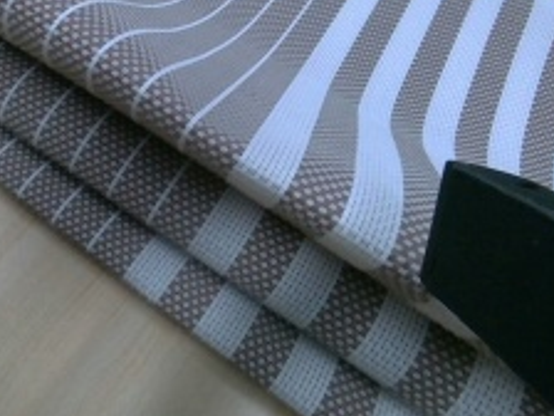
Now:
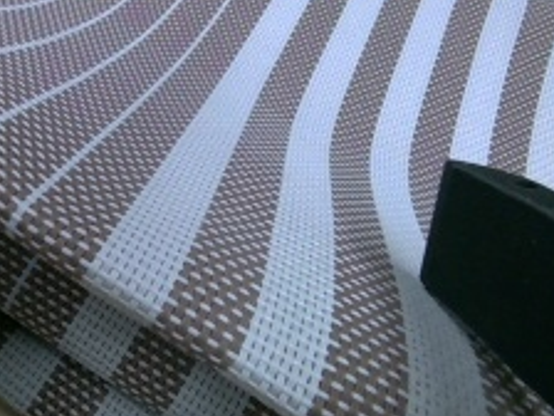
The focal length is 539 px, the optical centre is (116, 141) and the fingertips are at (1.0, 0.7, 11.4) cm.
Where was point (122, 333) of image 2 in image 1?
[244, 227]
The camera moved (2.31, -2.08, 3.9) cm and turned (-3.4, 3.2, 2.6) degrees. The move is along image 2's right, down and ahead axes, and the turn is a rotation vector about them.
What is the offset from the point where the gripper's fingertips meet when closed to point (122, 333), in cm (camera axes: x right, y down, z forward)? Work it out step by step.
Same point in image 1: (244, 227)
Lens distortion: small
Corrected for the turn = (244, 227) rotated by (3.4, -3.2, -2.6) degrees = (215, 189)
Parallax in y = 189 - 333 = -144 px
Pixels from centre = 189 - 141 = 48 px
Depth = (focal length · move down - pixels from centre · move ahead) / parallax = (539 · (-2.08) - 48 · 3.9) / (-144) = (-1121.12 - 187.2) / (-144) = -1308.32 / (-144) = 9.1 cm
Right of the camera = (x - centre x) · depth / focal length = (122 - 116) · 9.1 / 539 = 0.1 cm
Down from the camera = (y - centre y) · depth / focal length = (333 - 141) · 9.1 / 539 = 3.2 cm
From the fingertips = (right, down, depth) - fingertips = (0.1, 3.2, 9.1) - (1.0, 0.7, 11.4) = (-0.9, 2.5, -2.3) cm
Would the fingertips close on that exact spot? maybe
